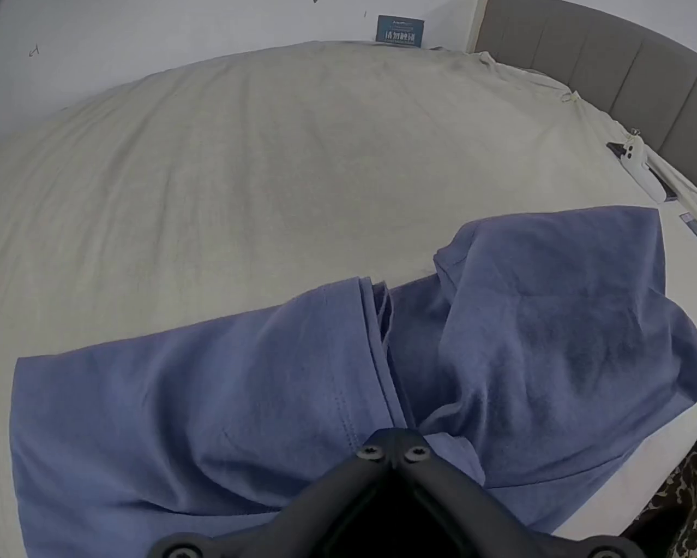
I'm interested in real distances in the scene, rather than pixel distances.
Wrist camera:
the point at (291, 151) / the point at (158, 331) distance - 20.2 centimetres
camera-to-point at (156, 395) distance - 12.0 centimetres
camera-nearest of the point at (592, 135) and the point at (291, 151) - the point at (291, 151)
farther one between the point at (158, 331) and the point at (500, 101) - the point at (500, 101)
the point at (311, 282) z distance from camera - 18.7 centimetres
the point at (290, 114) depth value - 34.5 centimetres
